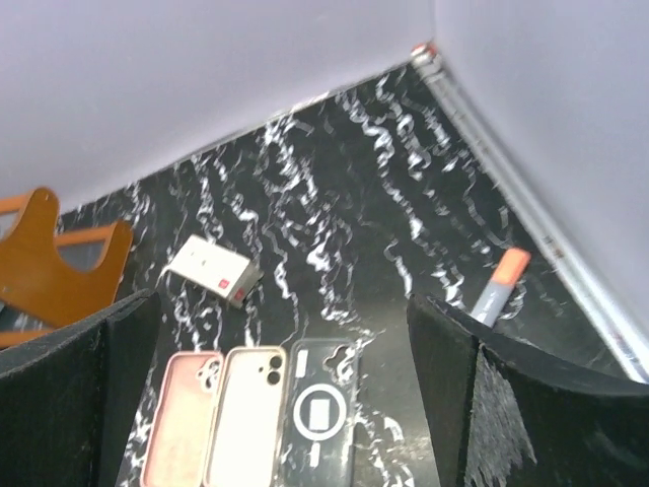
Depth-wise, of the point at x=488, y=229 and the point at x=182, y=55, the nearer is the point at x=488, y=229.
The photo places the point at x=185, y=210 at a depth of sixty-seven centimetres.
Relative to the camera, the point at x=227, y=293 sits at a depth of fifty-two centimetres.
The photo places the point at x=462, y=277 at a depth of forty-nine centimetres.
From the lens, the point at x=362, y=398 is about forty-five centimetres away.
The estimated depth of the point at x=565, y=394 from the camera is six centimetres.
